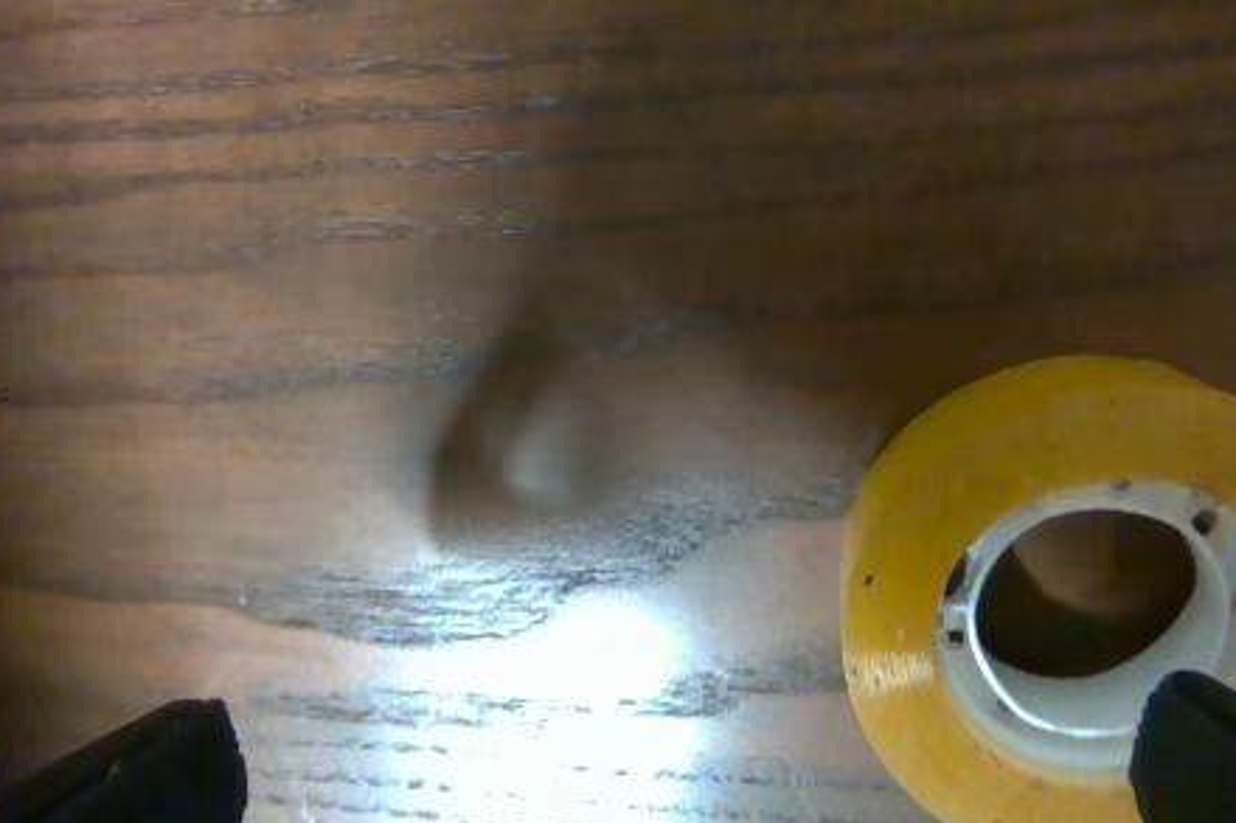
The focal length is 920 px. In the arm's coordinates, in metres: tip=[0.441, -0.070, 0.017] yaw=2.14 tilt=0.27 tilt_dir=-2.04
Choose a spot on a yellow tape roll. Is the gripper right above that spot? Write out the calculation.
Yellow tape roll: at (911, 633)
Where the gripper would land: (704, 652)
Error right in the picture ≈ 0.025 m
Error up in the picture ≈ 0.013 m
Picture right, in the arm's axes = (cos(yaw), sin(yaw)) = (cos(2.14), sin(2.14)) = (-0.539, 0.842)
Picture up, in the arm's axes = (-sin(yaw), cos(yaw)) = (-0.842, -0.539)
Move = error right × picture right + error up × picture up = 0.025 × (-0.539, 0.842) + 0.013 × (-0.842, -0.539) = (-0.024, 0.014) m
New position = tip + move = (0.441, -0.070) + (-0.024, 0.014) = (0.417, -0.056) m
Length of the move = √((-0.024)² + 0.014²) = 0.028 m
Lined up (within 0.02 m)? 0.028 ≥ 0.02, so no
